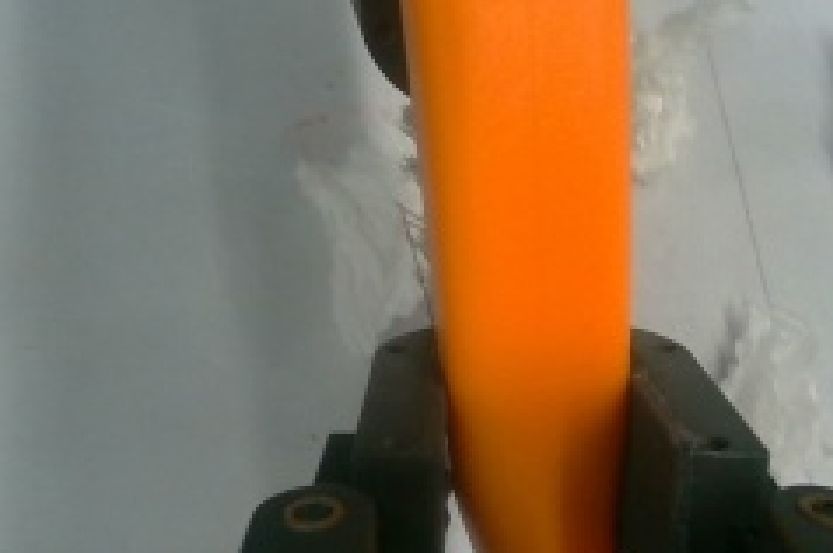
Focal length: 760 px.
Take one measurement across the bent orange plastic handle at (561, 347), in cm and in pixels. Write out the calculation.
True span ~ 2.2 cm
Opposite edges: (444, 351), (629, 346)
Span in the image = sqrt((629 - 444)**2 + (351 - 346)**2) = 185 px
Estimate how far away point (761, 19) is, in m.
0.218
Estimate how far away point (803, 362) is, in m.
0.187
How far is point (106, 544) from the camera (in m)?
0.165
